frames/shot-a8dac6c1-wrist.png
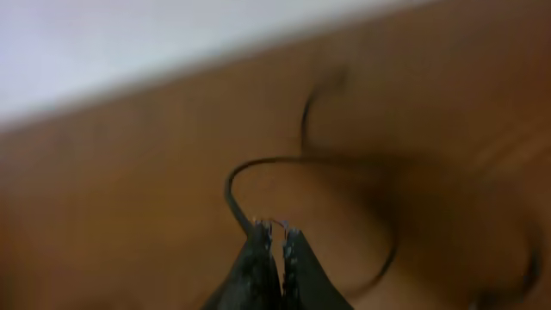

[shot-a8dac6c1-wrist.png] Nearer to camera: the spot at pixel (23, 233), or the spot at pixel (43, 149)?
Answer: The spot at pixel (23, 233).
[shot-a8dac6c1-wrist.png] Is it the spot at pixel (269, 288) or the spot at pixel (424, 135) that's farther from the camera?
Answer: The spot at pixel (424, 135).
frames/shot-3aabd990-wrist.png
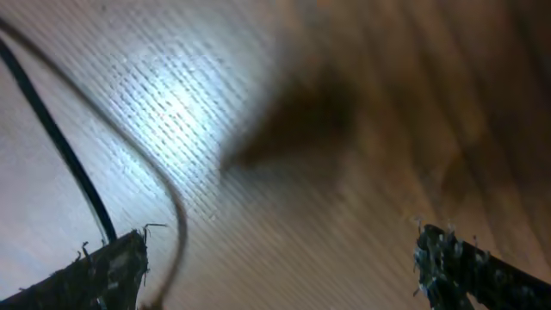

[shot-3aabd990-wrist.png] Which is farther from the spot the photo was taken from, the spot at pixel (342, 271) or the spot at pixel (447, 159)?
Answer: The spot at pixel (342, 271).
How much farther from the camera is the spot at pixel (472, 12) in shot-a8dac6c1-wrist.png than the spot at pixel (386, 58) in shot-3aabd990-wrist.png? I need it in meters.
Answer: 0.315 m.
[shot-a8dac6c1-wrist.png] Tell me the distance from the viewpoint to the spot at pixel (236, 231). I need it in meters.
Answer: 0.355 m.
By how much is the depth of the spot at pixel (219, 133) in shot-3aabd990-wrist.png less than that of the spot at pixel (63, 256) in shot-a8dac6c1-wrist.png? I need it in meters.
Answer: 0.285 m.
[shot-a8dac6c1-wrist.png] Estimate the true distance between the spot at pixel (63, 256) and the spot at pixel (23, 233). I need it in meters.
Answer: 0.098 m.
